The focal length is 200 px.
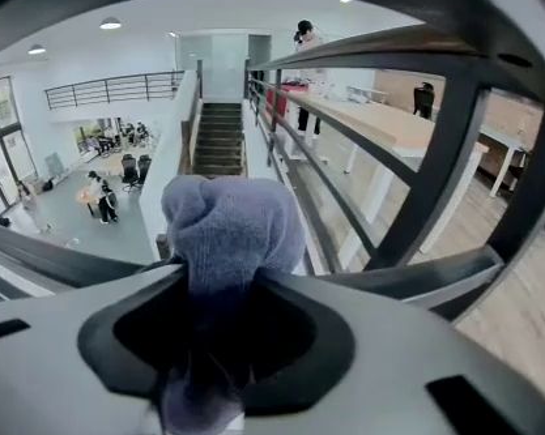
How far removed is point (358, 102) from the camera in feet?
4.568

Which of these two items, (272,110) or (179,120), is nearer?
(272,110)

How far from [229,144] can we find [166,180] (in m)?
2.238

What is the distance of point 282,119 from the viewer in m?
1.266

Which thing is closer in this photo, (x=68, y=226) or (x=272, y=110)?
(x=272, y=110)

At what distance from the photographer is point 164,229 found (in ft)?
10.178

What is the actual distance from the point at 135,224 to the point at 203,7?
6378mm

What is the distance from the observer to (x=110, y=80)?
3863mm

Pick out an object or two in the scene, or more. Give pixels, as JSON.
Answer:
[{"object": "blue-grey cloth", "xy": [234, 226]}]

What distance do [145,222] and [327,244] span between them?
262.7 centimetres

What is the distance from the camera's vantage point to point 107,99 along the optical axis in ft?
13.781

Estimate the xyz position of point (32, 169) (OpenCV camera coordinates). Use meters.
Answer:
(-8.780, -1.222, 3.752)

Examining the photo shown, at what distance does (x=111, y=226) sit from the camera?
13.901 ft

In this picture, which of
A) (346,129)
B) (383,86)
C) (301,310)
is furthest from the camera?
(383,86)

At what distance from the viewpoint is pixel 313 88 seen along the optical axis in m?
1.410

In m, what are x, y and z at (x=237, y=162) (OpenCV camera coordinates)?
(-0.829, -1.326, 4.630)

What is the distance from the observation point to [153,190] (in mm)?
2550

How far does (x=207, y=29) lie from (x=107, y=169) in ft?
22.806
